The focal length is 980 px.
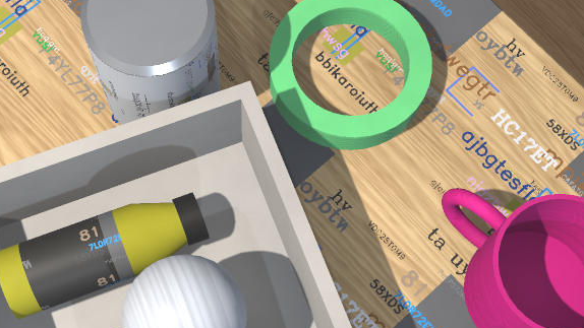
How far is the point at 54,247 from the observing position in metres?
0.56

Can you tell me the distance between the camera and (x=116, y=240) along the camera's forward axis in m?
0.56

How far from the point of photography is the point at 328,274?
53.1 cm

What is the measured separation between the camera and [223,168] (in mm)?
624

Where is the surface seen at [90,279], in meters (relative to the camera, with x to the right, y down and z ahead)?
(-0.117, 0.067, 0.563)

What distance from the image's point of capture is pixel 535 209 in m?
0.56

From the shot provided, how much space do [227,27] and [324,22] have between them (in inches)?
2.56

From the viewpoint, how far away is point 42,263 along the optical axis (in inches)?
21.90

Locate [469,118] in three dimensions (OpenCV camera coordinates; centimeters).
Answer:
(11.7, -3.0, 64.5)

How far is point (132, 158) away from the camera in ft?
1.91

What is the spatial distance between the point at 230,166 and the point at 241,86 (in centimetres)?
7.6

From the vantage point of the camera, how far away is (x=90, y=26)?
1.751 ft

